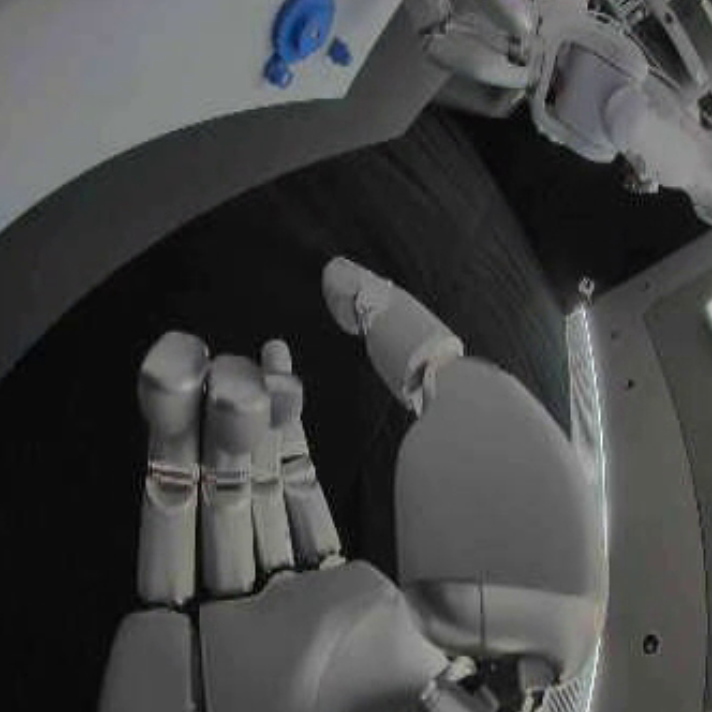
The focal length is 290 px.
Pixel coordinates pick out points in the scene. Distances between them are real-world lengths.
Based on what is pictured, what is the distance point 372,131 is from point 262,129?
36.2 centimetres

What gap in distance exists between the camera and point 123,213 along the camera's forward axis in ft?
0.63

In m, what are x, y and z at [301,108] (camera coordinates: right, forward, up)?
(-0.065, 0.313, 0.249)

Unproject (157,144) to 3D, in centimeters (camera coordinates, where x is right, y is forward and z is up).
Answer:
(-15.6, 18.0, 14.2)

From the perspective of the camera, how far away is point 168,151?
195 mm

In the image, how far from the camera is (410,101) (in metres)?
0.58

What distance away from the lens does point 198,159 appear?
236 mm

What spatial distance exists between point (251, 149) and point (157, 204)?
4.92 inches

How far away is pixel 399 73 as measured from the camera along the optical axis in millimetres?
426

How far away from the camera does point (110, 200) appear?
6.72 inches

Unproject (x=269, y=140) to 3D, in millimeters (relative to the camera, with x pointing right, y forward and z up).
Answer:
(-104, 316, 216)

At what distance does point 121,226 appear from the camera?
20.0cm

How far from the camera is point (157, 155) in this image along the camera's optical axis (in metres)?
0.19

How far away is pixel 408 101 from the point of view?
57.2 cm
